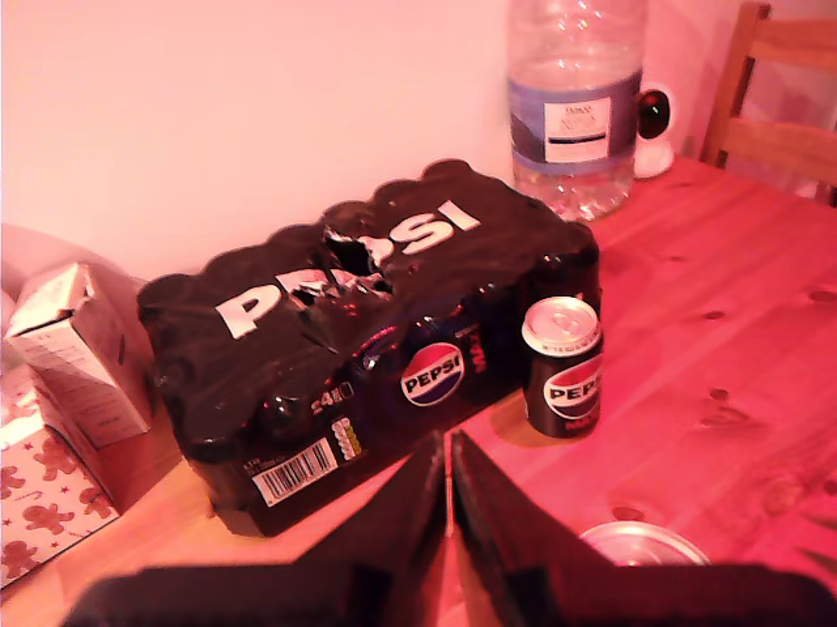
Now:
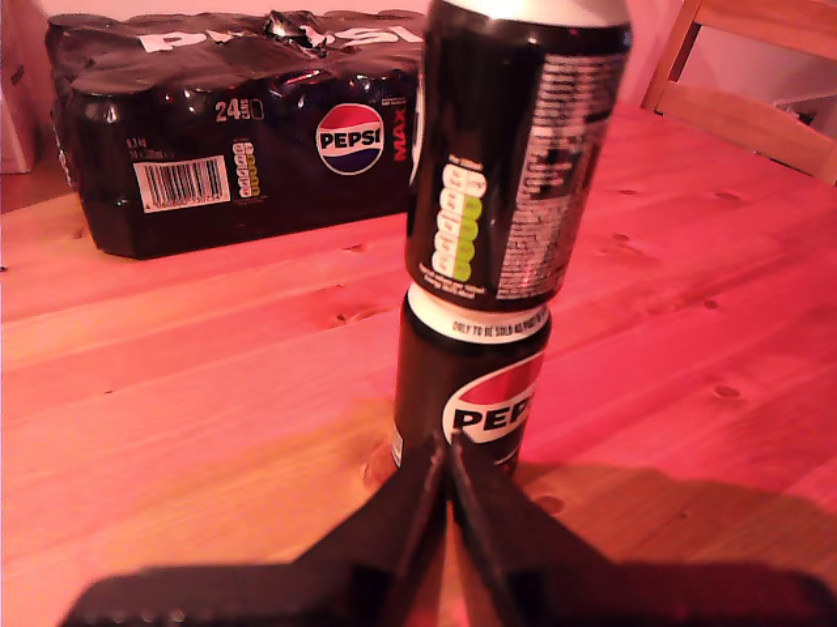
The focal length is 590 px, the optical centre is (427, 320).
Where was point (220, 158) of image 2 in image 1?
[323, 440]
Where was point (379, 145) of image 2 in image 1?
[460, 368]
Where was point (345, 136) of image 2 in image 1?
[427, 374]
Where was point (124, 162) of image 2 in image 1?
[244, 480]
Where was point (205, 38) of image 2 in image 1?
[279, 293]
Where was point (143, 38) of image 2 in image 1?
[225, 311]
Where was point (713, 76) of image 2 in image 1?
[774, 75]
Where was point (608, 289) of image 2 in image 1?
[720, 484]
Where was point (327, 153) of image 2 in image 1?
[414, 394]
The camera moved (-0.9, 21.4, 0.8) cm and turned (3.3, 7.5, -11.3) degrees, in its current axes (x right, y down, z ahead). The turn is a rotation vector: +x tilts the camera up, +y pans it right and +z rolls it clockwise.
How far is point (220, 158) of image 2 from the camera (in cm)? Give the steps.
Same point in image 1: (323, 440)
Lens distortion: small
Without the rotation = (323, 440) rotated by (-3.3, -7.5, 11.3) degrees = (213, 449)
Parallax in y = 449 − 158 = 291 px
Pixels from centre = 449 − 320 = 129 px
Depth = (focal length × move down − pixels from centre × move ahead) / parallax = (590 × 21.4 − 129 × 0.8) / 291 = (12626 − 103.2) / 291 = 12522.8 / 291 = 43.0 cm
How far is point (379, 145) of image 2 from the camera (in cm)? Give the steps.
Same point in image 1: (460, 368)
Lens distortion: small
Without the rotation = (460, 368) rotated by (-3.3, -7.5, 11.3) degrees = (370, 400)
Parallax in y = 400 − 145 = 255 px
Pixels from centre = 400 − 320 = 80 px
Depth = (focal length × move down − pixels from centre × move ahead) / parallax = (590 × 21.4 − 80 × 0.8) / 255 = (12626 − 64) / 255 = 12562 / 255 = 49.3 cm
